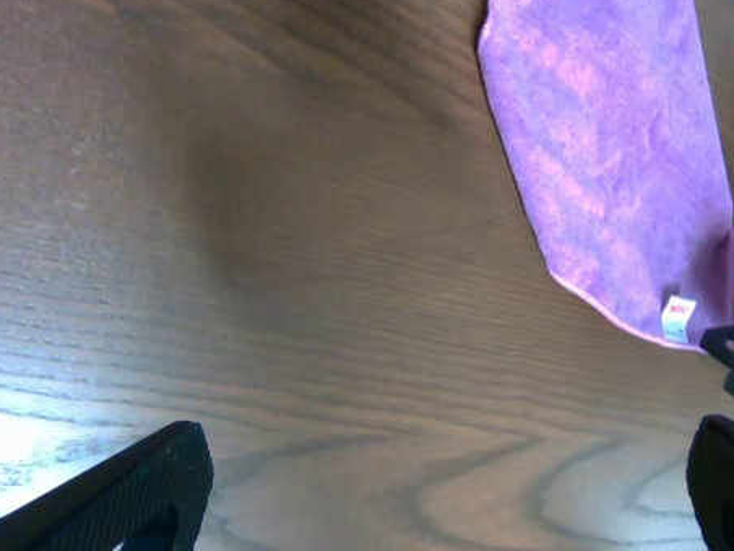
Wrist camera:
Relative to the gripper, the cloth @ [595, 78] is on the right.
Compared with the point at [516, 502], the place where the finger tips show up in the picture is higher.
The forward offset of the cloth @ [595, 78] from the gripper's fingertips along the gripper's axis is 310 mm.
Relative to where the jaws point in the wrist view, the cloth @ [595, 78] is 24 mm up.
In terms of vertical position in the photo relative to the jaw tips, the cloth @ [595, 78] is further up.
